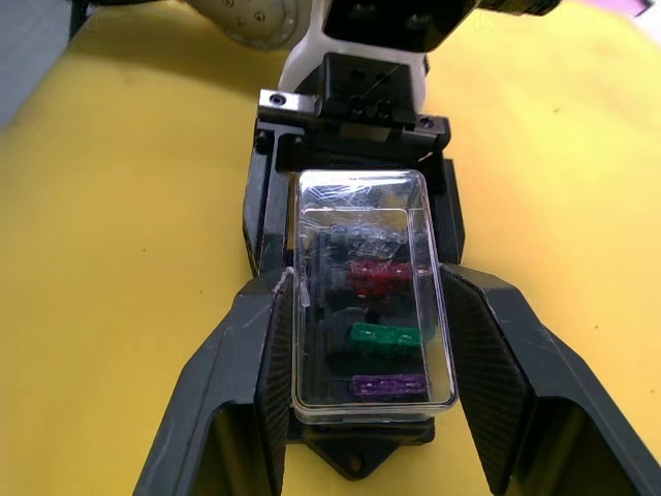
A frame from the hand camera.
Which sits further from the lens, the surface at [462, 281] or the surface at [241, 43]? The surface at [241, 43]
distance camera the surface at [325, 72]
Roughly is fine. 147mm
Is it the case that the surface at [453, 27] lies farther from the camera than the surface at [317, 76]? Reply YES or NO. NO
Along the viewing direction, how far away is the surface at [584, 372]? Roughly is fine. 60mm
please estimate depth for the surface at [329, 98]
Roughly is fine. 143mm
